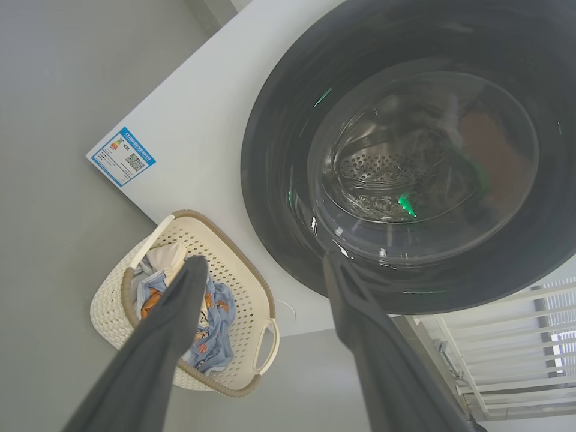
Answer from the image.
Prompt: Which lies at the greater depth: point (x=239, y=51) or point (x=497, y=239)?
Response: point (x=497, y=239)

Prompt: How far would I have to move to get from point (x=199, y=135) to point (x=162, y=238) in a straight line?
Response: 20.4 cm

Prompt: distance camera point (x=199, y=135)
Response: 41.1 cm

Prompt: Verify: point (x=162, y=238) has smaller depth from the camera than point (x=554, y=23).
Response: nope

